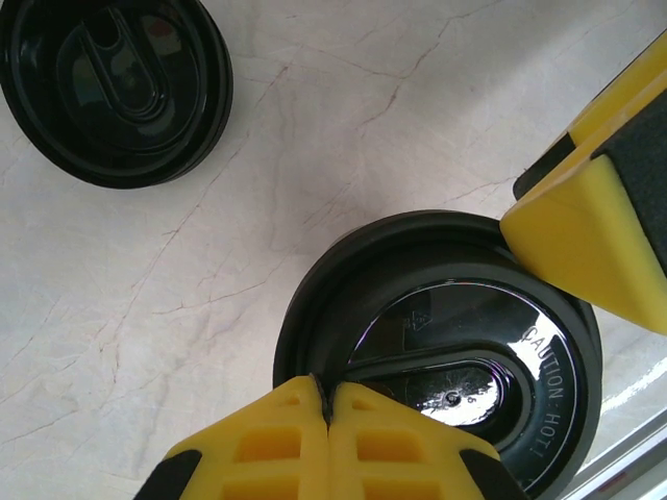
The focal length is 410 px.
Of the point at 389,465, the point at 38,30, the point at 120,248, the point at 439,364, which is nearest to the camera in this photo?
the point at 389,465

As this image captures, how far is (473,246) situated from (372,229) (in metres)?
0.025

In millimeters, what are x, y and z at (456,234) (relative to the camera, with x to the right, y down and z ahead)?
(32, -4, 101)

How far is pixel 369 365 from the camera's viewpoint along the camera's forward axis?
0.303ft

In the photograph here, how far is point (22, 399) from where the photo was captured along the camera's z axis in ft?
0.712

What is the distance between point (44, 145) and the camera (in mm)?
169

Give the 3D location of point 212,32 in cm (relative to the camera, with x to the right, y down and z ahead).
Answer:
(-4.4, -8.3, 15.5)

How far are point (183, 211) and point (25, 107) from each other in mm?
75

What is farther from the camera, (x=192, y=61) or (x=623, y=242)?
(x=192, y=61)

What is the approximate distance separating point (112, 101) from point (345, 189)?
0.372 feet

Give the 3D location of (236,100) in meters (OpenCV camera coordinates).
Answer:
(-0.044, -0.073, 0.197)

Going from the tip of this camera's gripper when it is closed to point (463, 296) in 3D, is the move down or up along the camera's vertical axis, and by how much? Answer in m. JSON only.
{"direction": "up", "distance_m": 0.025}

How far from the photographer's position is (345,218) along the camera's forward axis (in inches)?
8.22

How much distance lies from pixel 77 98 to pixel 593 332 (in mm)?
213

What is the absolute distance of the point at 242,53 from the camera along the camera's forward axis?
0.193 metres

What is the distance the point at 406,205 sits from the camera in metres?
0.209

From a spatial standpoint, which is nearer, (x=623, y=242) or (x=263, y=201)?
(x=623, y=242)

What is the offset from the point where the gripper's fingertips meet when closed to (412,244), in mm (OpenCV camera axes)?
(20, -37, 7)

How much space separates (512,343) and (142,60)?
7.01 inches

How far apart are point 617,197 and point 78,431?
0.865 feet

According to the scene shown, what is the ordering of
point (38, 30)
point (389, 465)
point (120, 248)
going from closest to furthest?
point (389, 465)
point (38, 30)
point (120, 248)

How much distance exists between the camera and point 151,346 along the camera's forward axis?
21.5 centimetres

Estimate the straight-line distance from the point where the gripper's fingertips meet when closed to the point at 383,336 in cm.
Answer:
2.0

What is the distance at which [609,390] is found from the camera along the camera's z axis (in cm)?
23.3

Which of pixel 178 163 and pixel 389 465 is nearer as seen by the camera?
pixel 389 465

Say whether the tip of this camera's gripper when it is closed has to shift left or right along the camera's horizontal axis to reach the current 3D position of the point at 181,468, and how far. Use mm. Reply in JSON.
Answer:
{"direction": "left", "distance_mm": 22}

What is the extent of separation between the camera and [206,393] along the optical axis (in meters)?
0.221
